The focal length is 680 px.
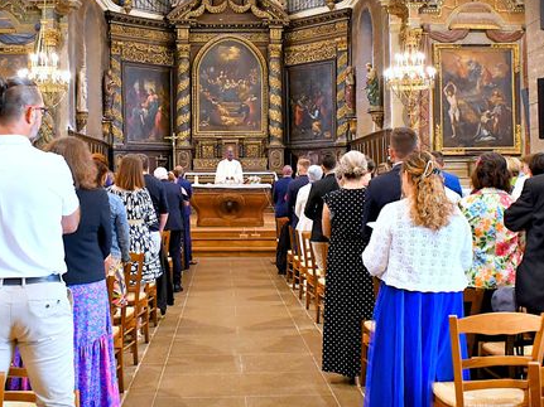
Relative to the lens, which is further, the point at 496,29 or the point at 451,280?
the point at 496,29

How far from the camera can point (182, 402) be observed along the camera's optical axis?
489cm

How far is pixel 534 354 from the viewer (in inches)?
118

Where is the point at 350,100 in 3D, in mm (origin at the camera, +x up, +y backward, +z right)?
(2876, -18792, 2171)

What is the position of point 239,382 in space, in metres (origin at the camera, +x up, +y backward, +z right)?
(-1.39, -5.36, -0.26)

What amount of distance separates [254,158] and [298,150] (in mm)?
1372

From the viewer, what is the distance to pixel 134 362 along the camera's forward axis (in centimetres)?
588

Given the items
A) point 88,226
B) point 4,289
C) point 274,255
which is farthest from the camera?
point 274,255

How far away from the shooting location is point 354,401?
4.92 meters

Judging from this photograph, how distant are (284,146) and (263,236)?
7.17 m

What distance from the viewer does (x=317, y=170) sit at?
834 cm

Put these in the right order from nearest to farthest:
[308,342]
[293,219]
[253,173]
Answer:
[308,342] < [293,219] < [253,173]

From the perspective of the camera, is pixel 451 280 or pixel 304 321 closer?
pixel 451 280

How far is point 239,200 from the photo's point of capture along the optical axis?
14.4 m

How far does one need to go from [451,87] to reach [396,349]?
1208 centimetres

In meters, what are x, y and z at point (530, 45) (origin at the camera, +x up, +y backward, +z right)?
(2.12, -9.11, 3.47)

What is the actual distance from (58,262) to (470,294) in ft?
8.63

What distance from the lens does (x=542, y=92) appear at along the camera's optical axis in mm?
8628

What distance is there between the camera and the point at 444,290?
3.42 metres

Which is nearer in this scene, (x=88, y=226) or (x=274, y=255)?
(x=88, y=226)

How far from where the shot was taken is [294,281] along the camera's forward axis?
970cm

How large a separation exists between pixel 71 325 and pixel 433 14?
13.2 metres

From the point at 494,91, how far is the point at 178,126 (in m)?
9.55
